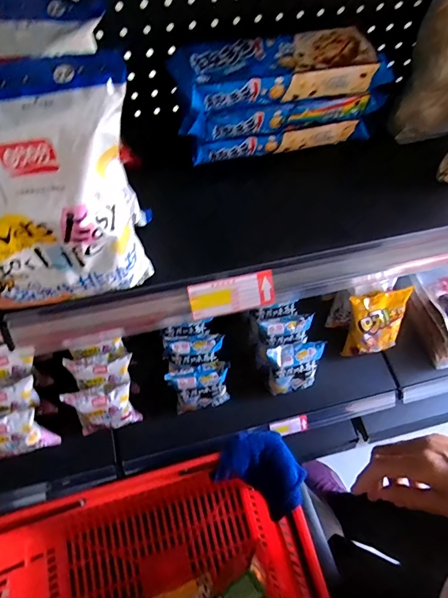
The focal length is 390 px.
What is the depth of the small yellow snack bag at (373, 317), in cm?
95.5
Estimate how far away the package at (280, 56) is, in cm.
42.0
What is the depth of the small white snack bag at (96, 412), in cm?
85.1
